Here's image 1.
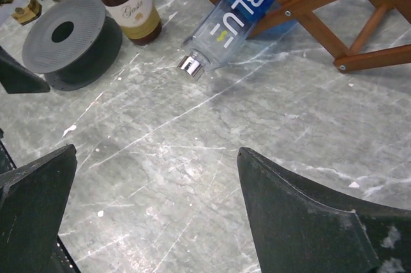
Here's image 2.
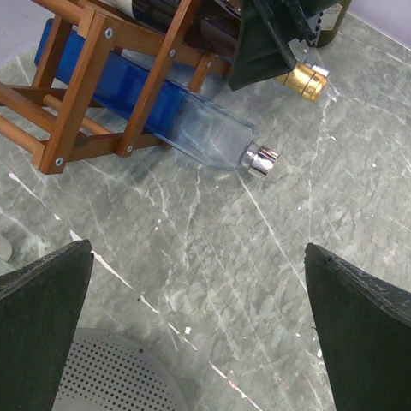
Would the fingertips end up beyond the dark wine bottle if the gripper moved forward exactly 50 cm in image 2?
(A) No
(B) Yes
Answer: B
